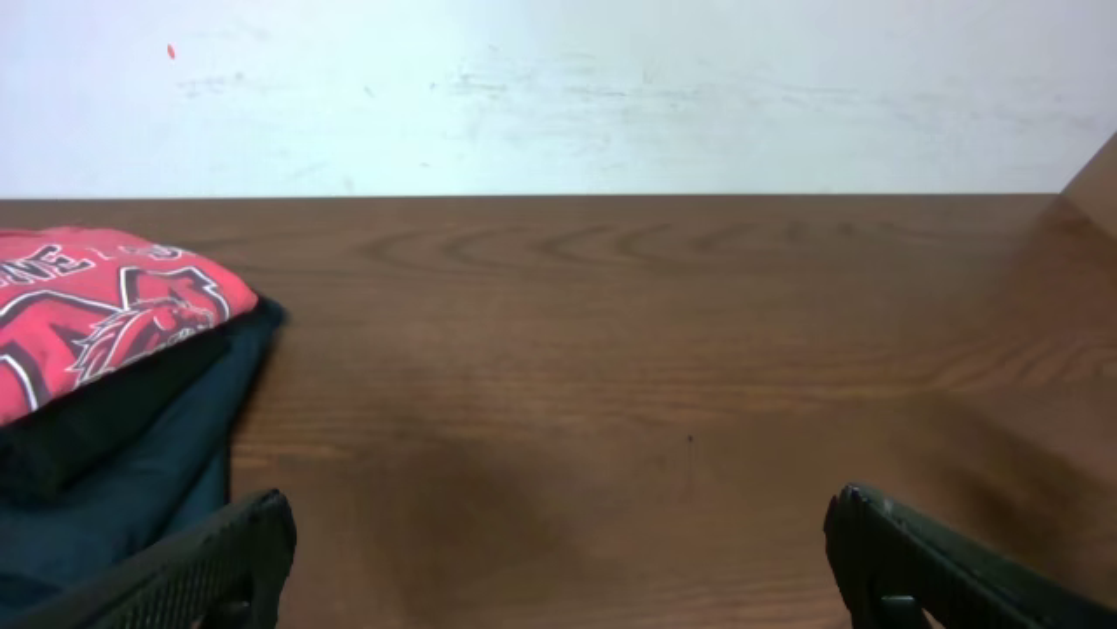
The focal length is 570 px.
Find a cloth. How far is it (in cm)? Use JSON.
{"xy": [91, 421], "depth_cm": 34.8}
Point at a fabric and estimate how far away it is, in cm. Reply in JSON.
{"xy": [110, 296], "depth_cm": 36.7}
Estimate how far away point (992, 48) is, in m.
0.701
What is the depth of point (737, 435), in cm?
52.3
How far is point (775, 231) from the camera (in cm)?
74.8
